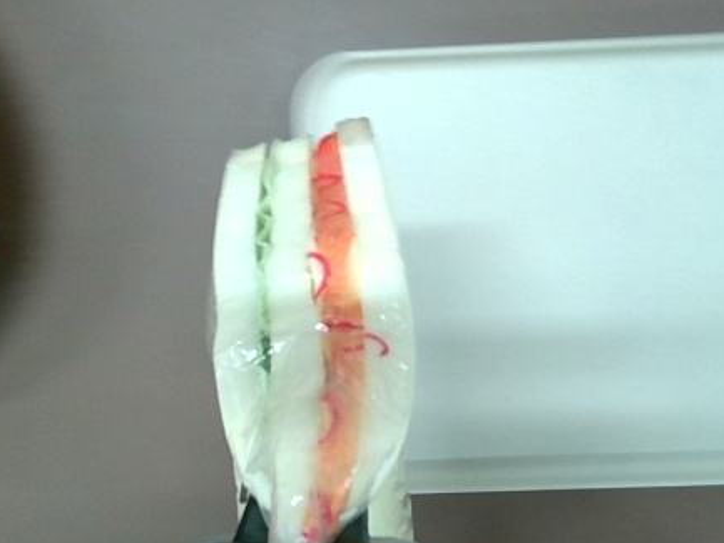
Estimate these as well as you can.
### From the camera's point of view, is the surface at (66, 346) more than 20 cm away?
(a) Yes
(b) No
(a) Yes

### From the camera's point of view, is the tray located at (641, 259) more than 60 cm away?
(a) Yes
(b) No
(b) No

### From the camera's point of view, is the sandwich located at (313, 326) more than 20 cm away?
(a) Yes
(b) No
(b) No

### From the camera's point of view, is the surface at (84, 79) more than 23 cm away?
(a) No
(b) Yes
(b) Yes

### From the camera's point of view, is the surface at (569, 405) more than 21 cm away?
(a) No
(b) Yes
(b) Yes

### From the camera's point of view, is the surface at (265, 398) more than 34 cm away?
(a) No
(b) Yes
(a) No

